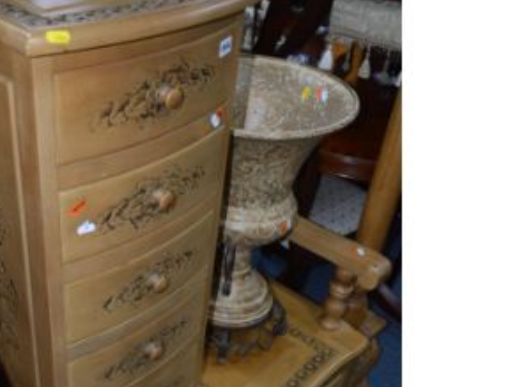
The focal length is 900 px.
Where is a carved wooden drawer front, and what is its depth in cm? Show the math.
Location: (142, 96)
Edge pixels: (57, 129), (234, 59)
Apparent size = √((234 - 57)² + (129 - 59)²) = 190 px
Physical size ≈ 29.3 cm
Depth = focal length · physical size / apparent size = 900 · 29.3 / 190 = 138.8 cm
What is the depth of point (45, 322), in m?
1.54
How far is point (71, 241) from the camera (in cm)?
144.6
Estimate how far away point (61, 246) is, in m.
1.44
